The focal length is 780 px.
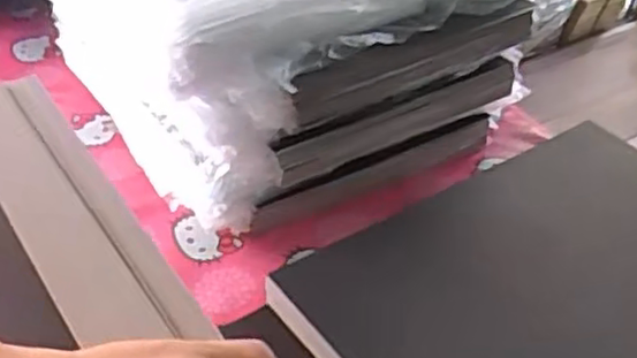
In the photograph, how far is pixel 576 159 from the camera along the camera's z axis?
933 mm

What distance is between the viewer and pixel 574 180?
0.91m

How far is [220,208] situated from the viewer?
0.89 meters

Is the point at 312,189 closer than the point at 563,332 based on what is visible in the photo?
No

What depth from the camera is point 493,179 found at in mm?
912

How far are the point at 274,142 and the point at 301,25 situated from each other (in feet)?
0.43

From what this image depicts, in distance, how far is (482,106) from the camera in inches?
41.19

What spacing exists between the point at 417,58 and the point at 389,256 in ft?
0.78

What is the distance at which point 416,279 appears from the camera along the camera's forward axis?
83.0cm

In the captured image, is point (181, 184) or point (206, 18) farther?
point (181, 184)

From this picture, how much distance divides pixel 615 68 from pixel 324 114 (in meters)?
1.14

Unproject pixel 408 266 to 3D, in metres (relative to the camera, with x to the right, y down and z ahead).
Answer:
(0.093, 0.090, 0.829)

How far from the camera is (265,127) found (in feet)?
2.74

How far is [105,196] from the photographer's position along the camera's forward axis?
0.40m

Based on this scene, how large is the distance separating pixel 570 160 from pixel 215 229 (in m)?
0.42

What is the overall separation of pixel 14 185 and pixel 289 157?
1.604 feet

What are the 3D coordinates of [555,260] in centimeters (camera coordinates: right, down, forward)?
(25.3, 8.6, 85.4)

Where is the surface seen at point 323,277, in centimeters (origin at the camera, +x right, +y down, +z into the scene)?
(0.4, 9.9, 79.7)

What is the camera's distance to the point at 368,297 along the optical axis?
81.6 cm

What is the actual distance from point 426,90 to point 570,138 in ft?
0.61
